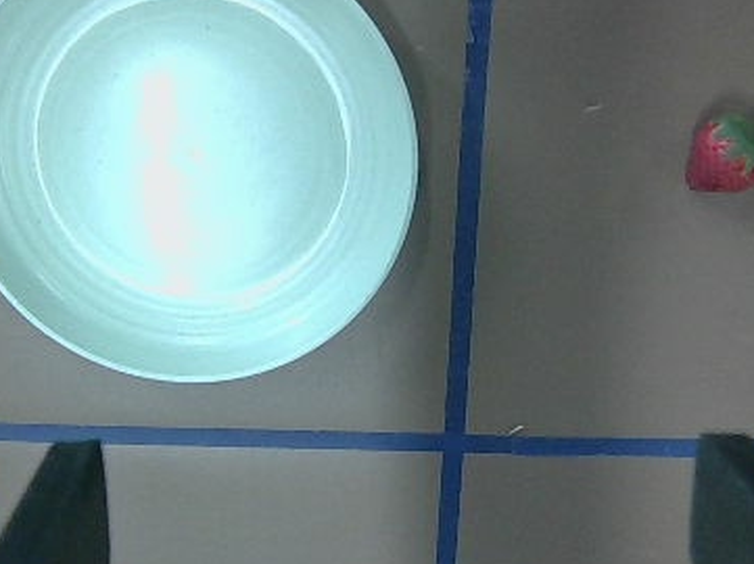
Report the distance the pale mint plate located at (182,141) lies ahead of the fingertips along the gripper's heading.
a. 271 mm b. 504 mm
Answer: a
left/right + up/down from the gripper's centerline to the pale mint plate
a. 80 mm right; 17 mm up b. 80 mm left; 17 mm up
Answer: b
